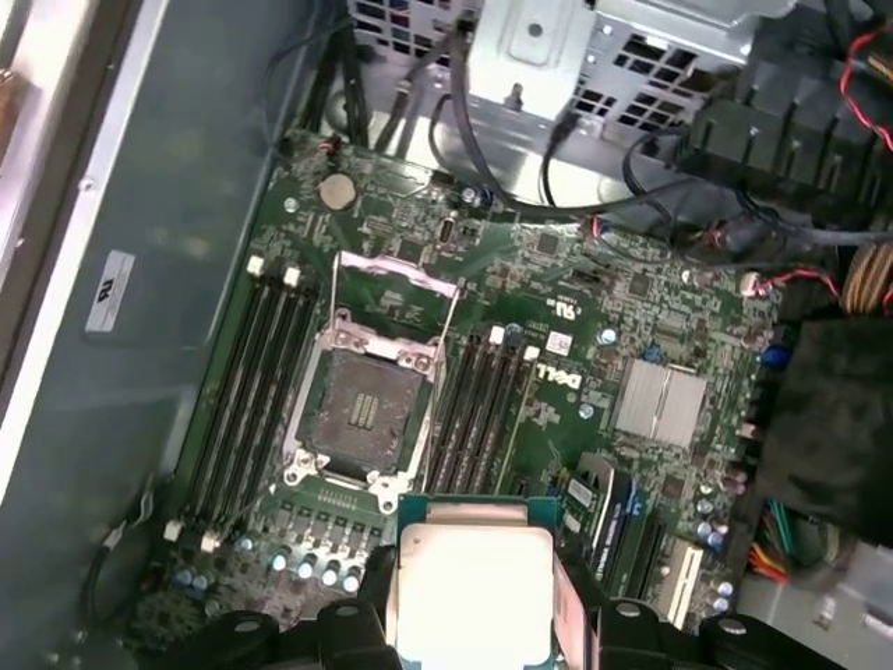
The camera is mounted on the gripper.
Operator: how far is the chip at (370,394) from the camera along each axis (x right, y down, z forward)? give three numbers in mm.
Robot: (-42, 29, 310)
